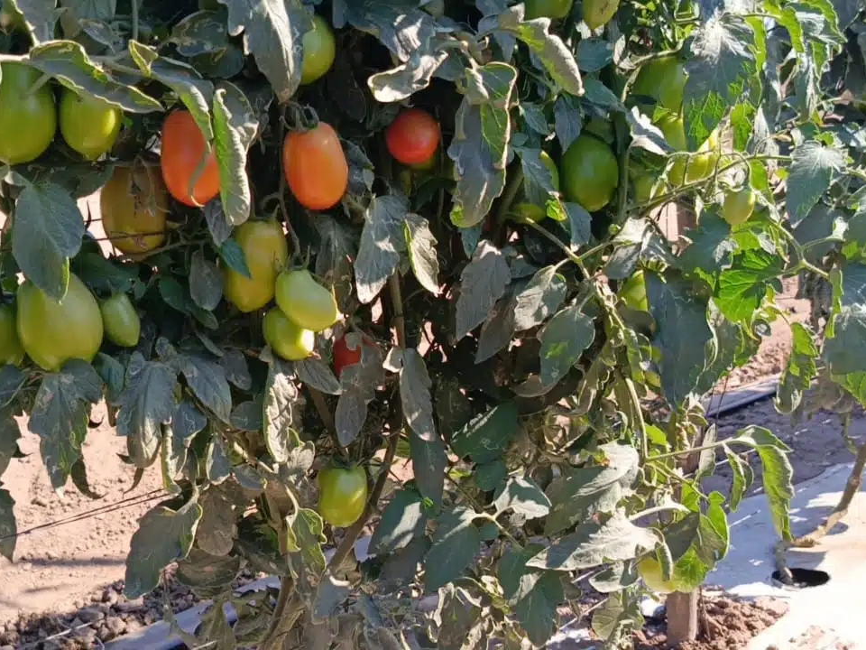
Operator: Is the breadth of the orange tomato at column 188, row 161 smaller than 6 cm?
Robot: Yes.
Operator: Give an estimate of the overall length of the orange tomato at column 188, row 161. [centimeters]
Robot: About 6.7 cm.
Operator: Report the depth value at the green tomato at column 22, row 116. [centimeters]
Robot: About 82.0 cm.
